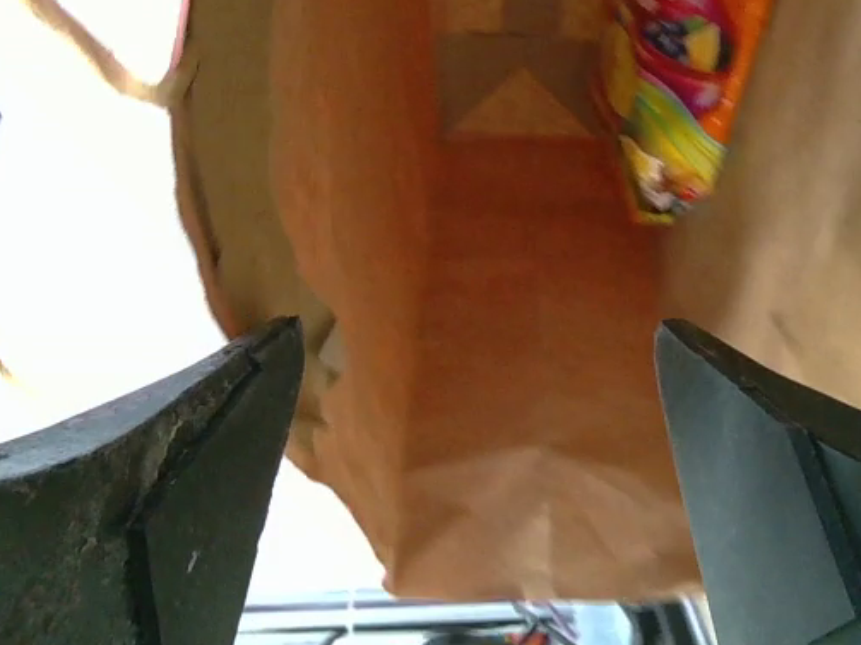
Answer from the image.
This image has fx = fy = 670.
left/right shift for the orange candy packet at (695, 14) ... right 8 cm
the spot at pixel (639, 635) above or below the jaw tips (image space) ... below
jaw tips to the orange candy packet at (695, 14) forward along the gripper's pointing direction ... 14 cm
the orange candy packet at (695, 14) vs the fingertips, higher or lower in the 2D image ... higher
